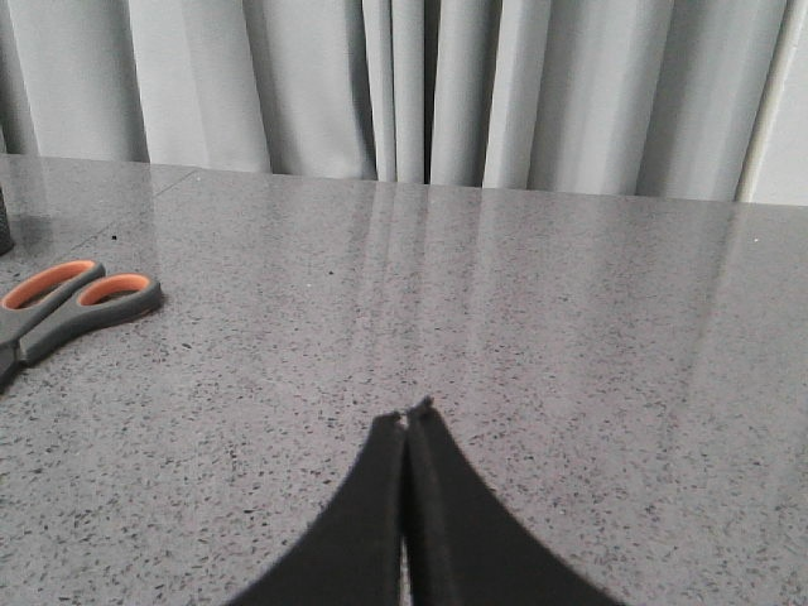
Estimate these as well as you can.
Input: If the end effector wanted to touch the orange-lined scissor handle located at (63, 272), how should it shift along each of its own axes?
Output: It's 0.206 m left, 0.051 m down and 0.262 m forward.
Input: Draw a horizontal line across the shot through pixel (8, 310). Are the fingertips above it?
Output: No.
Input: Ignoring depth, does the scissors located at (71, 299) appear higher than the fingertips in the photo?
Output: Yes.
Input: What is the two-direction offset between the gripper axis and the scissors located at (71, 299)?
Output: The sideways and vertical offset from the gripper's axis to the scissors located at (71, 299) is 0.182 m left and 0.054 m down.
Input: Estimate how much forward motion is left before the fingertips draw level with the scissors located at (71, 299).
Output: Looks like 0.221 m.
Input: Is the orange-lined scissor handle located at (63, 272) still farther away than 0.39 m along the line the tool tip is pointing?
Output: no
